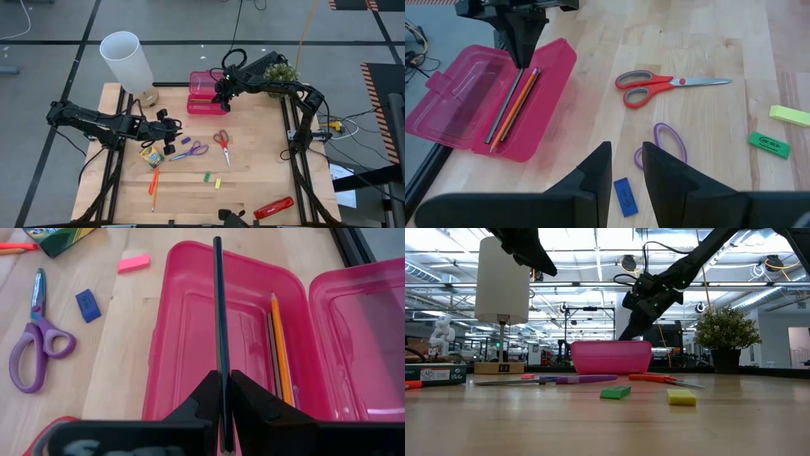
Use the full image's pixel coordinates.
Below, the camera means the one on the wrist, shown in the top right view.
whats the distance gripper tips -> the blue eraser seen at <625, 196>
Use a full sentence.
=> The straight-line distance between the gripper tips and the blue eraser seen at <625, 196> is 19.2 centimetres.
